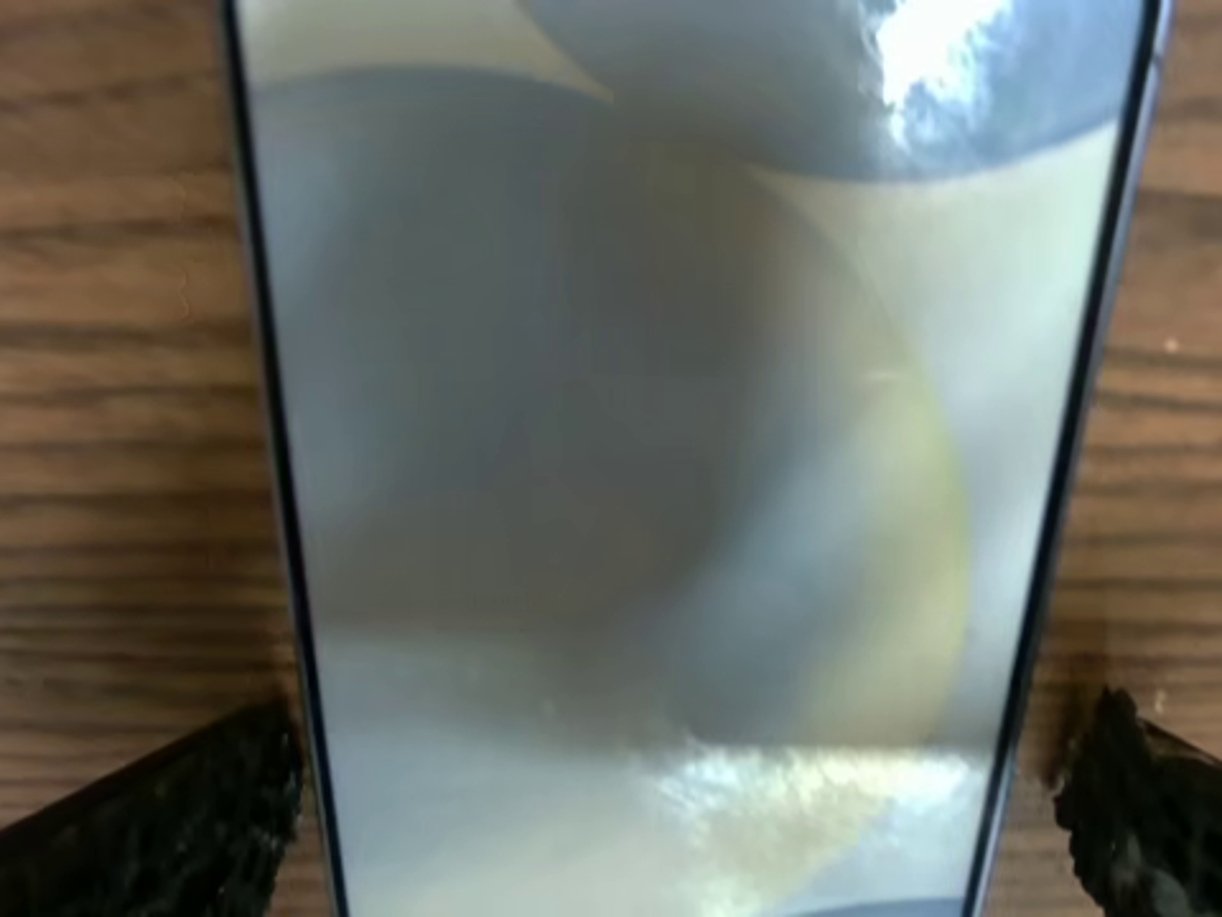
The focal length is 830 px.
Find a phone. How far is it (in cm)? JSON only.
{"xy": [686, 243], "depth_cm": 7.7}
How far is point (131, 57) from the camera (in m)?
0.07
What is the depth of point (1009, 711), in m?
0.10
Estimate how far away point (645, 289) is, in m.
0.08
